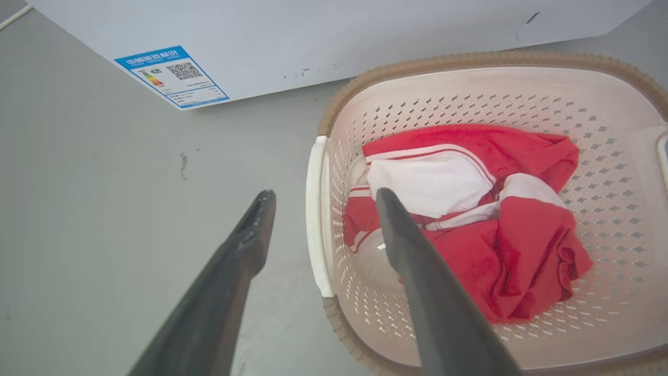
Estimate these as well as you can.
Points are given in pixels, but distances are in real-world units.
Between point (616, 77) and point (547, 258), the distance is 7.3 in.
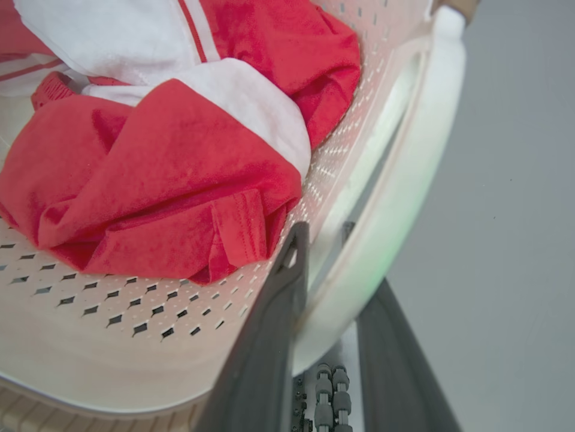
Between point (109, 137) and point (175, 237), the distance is 2.8 in.
